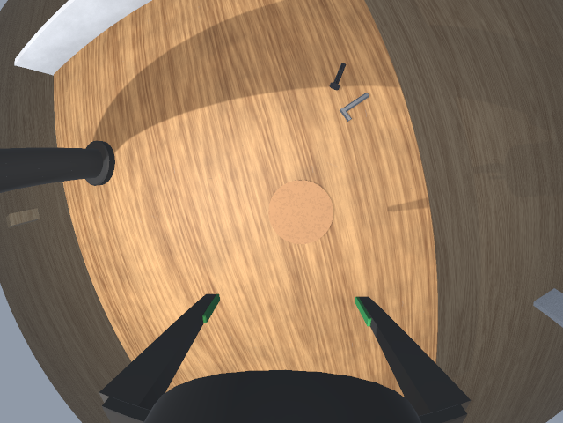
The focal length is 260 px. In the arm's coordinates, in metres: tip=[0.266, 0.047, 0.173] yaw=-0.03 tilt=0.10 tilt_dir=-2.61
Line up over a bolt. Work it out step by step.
Bolt: pixel (337, 78)
Spot straight below the gripper: (302, 221)
Gap right in the image ≈ 0.052 m
Gap up in the image ≈ 0.220 m
Image right, in the arm's axes = (cos(yaw), sin(yaw)) = (cos(-0.03), sin(-0.03)) = (1.000, -0.030)
Image up, in the arm's axes = (-sin(yaw), cos(yaw)) = (0.030, 1.000)
Move = gap right × image right + gap up × image up = 0.052 × (1.000, -0.030) + 0.220 × (0.030, 1.000) = (0.059, 0.218) m
Goal = tip + move = (0.266, 0.047) + (0.059, 0.218) = (0.325, 0.265) m
Length of the move = √(0.059² + 0.218²) = 0.226 m
Lined up already (within 0.02 m)? 0.226 ≥ 0.02, so no
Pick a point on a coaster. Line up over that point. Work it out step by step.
Coaster: pixel (301, 211)
Spot straight below the gripper: (302, 221)
Gap right in the image ≈ -0.001 m
Gap up in the image ≈ 0.015 m
Image right, in the arm's axes = (cos(yaw), sin(yaw)) = (cos(-0.03), sin(-0.03)) = (1.000, -0.030)
Image up, in the arm's axes = (-sin(yaw), cos(yaw)) = (0.030, 1.000)
Move = gap right × image right + gap up × image up = -0.001 × (1.000, -0.030) + 0.015 × (0.030, 1.000) = (-0.001, 0.015) m
Goal = tip + move = (0.266, 0.047) + (-0.001, 0.015) = (0.265, 0.062) m
Length of the move = √((-0.001)² + 0.015²) = 0.015 m
Lined up already (within 0.02 m)? 0.015 < 0.02, so yes
